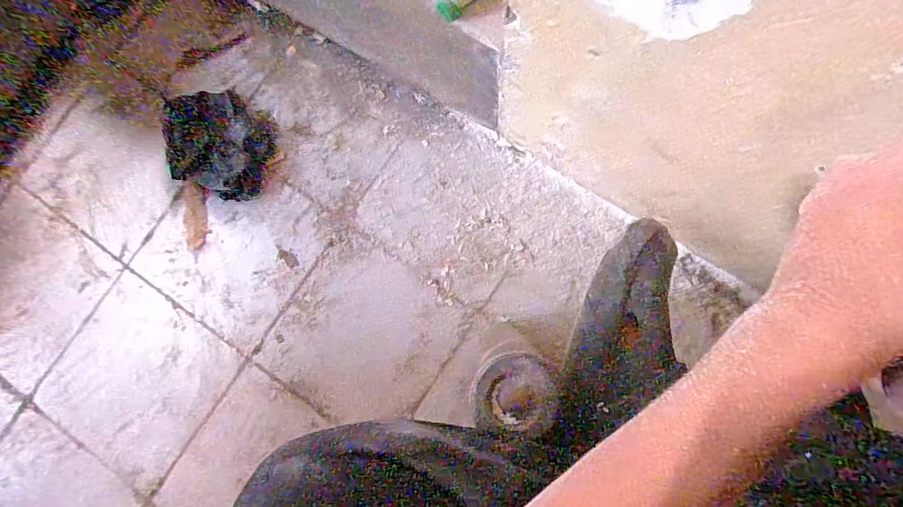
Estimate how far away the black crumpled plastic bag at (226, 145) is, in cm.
87.7
